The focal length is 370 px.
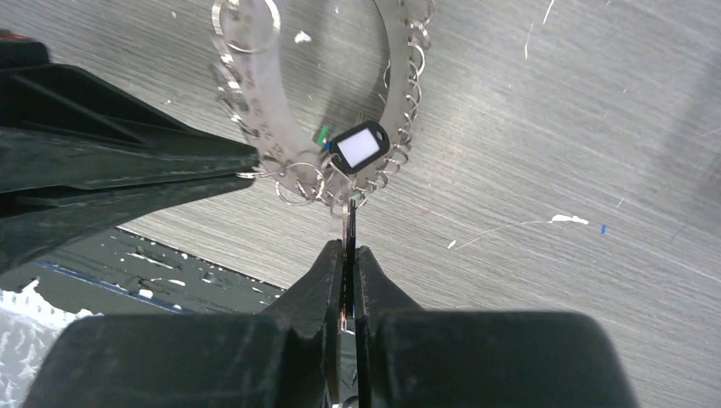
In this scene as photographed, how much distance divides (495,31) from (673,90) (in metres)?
0.12

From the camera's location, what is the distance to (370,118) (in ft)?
0.83

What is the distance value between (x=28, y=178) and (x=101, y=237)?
9.44 inches

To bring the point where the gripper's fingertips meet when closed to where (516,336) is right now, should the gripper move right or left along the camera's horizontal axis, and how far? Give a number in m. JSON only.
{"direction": "right", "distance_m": 0.018}

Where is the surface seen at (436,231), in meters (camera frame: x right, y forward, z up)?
(0.062, 0.286, -0.018)

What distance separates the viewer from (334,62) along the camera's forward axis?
23.9cm

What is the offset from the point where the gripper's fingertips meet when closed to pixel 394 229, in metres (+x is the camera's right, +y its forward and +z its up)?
(0.033, 0.137, 0.002)

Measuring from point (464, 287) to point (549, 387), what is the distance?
29.0cm

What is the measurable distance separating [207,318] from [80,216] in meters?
0.10

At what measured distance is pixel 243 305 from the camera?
32.2cm

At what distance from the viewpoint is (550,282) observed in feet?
0.98

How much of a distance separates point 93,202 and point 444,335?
119mm

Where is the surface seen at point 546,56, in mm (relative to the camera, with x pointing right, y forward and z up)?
(121, 232, 97)

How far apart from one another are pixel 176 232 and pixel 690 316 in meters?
0.43

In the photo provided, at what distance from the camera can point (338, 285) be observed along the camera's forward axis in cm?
9.9

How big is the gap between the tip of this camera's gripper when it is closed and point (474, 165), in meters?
0.15

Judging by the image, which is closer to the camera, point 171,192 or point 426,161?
point 171,192

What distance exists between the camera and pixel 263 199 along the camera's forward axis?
0.28 meters

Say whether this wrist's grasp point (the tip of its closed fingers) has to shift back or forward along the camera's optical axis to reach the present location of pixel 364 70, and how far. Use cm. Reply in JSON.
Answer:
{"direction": "forward", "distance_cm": 9.2}

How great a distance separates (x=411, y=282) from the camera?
12.04 inches

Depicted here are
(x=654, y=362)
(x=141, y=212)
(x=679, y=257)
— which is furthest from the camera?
(x=654, y=362)

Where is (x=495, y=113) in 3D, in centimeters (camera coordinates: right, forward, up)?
(9.4, 24.8, 6.5)

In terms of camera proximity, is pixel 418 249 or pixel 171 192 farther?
pixel 418 249

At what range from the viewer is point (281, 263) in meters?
0.30

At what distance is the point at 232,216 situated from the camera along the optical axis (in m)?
0.29

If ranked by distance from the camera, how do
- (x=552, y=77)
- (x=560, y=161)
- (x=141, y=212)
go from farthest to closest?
(x=560, y=161) → (x=552, y=77) → (x=141, y=212)

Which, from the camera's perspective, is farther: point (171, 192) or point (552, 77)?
point (552, 77)
